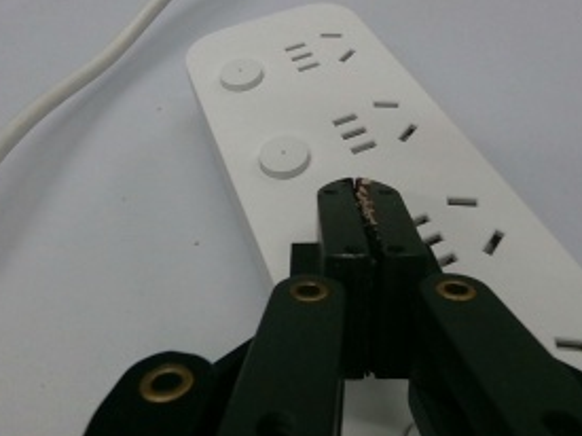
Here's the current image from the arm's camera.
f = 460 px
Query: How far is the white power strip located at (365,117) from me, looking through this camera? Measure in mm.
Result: It's about 139 millimeters away.
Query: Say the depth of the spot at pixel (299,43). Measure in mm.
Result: Looks like 164 millimeters.
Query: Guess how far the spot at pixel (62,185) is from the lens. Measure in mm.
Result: The camera is 181 millimeters from the spot at pixel (62,185).
